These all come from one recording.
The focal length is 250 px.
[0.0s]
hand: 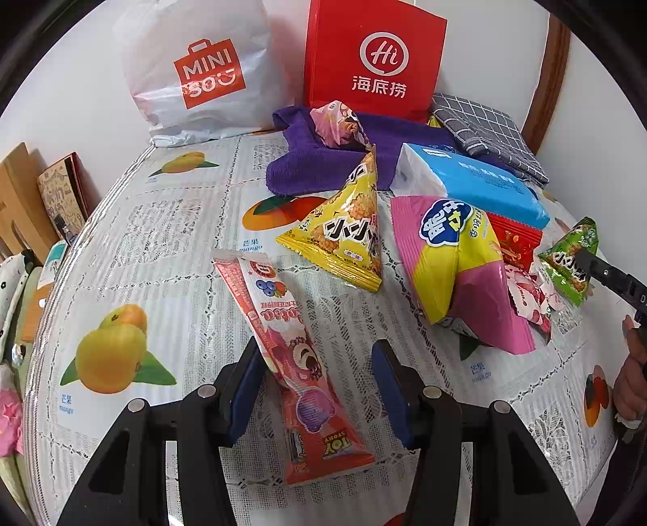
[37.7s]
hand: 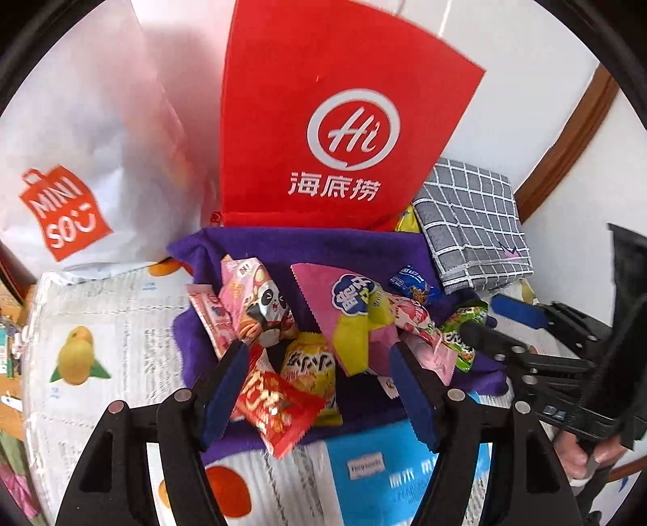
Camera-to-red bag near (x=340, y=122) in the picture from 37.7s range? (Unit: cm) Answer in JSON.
{"result_cm": 17.5}
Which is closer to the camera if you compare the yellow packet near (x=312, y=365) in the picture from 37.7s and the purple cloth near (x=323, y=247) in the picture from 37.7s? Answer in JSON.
{"result": "yellow packet"}
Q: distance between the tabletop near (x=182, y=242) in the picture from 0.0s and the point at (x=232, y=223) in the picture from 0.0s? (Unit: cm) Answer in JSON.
{"result_cm": 4.3}
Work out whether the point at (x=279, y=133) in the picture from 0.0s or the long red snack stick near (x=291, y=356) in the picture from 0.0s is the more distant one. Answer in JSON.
{"result": "point at (x=279, y=133) in the picture from 0.0s"}
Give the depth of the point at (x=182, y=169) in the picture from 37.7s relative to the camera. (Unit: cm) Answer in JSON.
{"result_cm": 18.9}
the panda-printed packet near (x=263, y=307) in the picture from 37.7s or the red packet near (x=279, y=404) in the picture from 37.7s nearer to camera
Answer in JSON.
{"result": "red packet"}
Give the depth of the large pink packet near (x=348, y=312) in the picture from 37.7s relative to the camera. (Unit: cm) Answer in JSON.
{"result_cm": 17.4}
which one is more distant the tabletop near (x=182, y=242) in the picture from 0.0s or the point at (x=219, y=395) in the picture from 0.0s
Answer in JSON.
{"result": "tabletop near (x=182, y=242) in the picture from 0.0s"}
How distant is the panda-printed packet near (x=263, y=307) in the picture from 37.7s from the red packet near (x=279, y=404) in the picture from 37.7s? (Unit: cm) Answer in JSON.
{"result_cm": 7.2}
